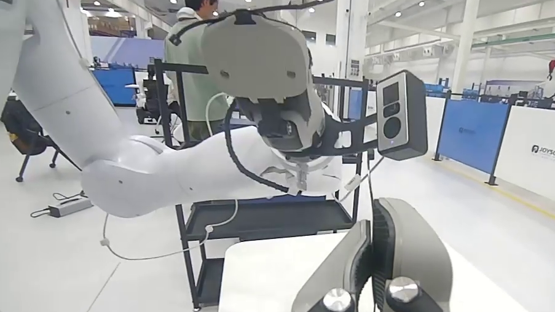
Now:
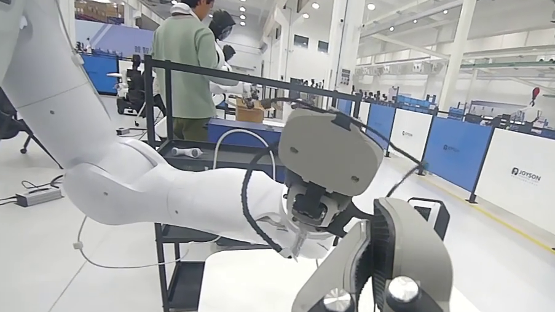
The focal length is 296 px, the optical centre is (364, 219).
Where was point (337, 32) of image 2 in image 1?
[343, 23]
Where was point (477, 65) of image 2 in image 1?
[490, 43]
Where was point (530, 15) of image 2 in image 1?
out of view
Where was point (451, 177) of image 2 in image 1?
[468, 160]
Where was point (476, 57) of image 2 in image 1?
[488, 35]
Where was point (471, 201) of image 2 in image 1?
[491, 183]
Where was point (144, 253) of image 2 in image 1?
[171, 253]
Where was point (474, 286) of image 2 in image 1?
[498, 269]
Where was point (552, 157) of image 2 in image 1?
out of view
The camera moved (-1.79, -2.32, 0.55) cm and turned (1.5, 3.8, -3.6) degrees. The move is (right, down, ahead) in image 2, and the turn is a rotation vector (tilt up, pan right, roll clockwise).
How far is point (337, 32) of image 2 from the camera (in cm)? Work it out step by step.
In image 1: (343, 23)
Lens distortion: small
With the camera's turn undone = (343, 23) rotated by (-1.5, -3.8, 3.6) degrees = (336, 31)
Parallax in x = 336 − 337 = -1 px, too small to triangulate
Depth ≈ 437.7 cm
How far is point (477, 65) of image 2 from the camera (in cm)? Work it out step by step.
In image 1: (490, 43)
Lens distortion: small
With the camera's turn undone = (490, 43) rotated by (-1.5, -3.8, 3.6) degrees = (476, 65)
Parallax in x = 476 − 477 = -1 px, too small to triangulate
Depth ≈ 560.8 cm
